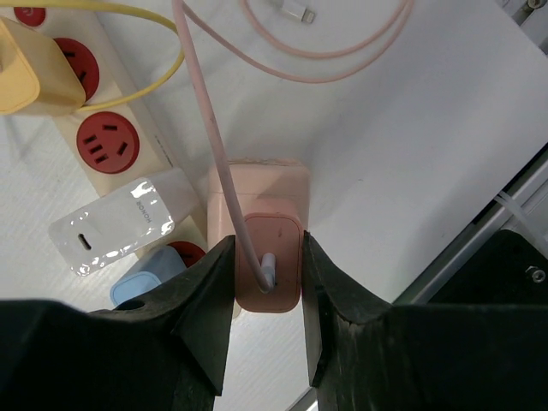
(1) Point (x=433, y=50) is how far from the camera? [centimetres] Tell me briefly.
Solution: I'd estimate 22.5 cm.
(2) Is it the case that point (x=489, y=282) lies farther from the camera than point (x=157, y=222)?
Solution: yes
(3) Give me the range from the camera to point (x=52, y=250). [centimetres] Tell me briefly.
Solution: Looks like 24.3 cm.
